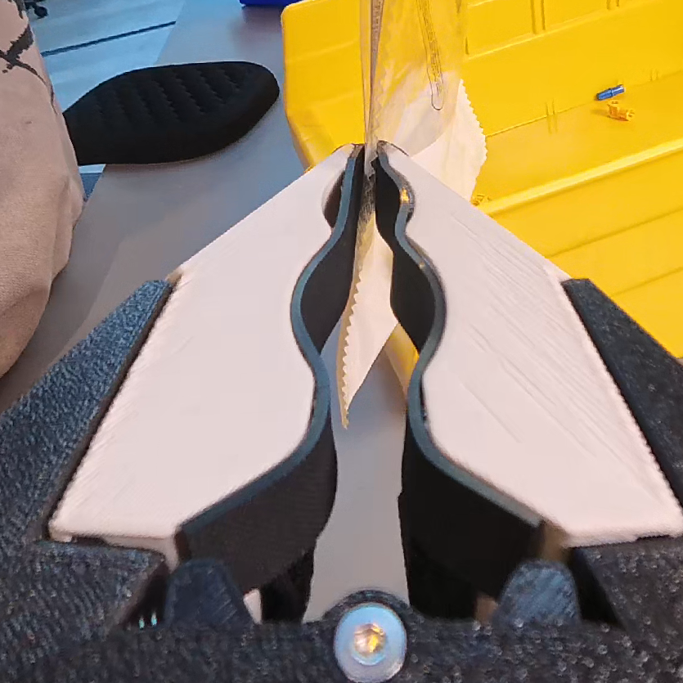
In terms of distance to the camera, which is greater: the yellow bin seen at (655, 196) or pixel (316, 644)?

I think the yellow bin seen at (655, 196).

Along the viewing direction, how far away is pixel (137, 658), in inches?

The camera is 2.2in from pixel (137, 658).

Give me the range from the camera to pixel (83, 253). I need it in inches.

Estimated at 15.0in.

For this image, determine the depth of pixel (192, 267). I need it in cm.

9.9cm or so.

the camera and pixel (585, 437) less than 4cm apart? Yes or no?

No

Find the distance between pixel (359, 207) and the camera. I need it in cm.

It's roughly 12.6cm from the lens.

